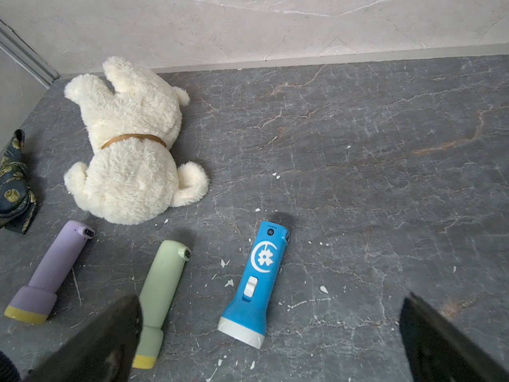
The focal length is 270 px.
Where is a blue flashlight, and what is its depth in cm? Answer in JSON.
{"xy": [243, 319], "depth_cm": 26.0}
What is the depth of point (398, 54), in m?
0.44
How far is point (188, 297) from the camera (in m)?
0.33
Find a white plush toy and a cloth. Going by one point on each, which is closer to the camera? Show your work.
White plush toy: at (131, 182), depth: about 33.1 cm
Cloth: at (11, 211), depth: about 44.7 cm
Depths: 33.1 < 44.7
Closer: white plush toy
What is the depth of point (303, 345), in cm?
27.4
